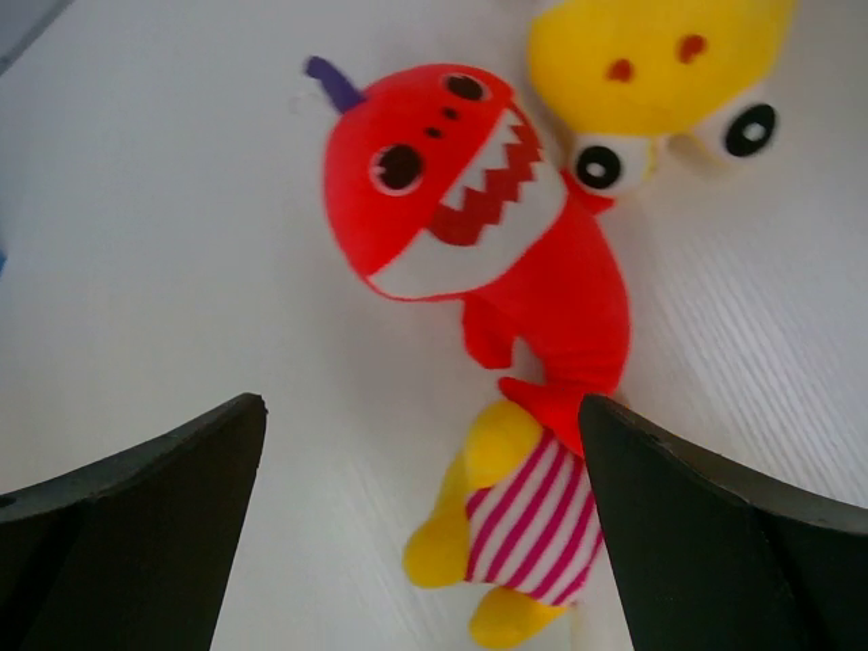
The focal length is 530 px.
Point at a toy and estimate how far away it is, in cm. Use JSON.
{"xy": [513, 525], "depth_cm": 25.4}
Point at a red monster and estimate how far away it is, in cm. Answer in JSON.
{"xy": [525, 261], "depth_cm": 23.6}
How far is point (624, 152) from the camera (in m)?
0.25
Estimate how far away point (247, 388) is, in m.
0.39
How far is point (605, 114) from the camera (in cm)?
24.1
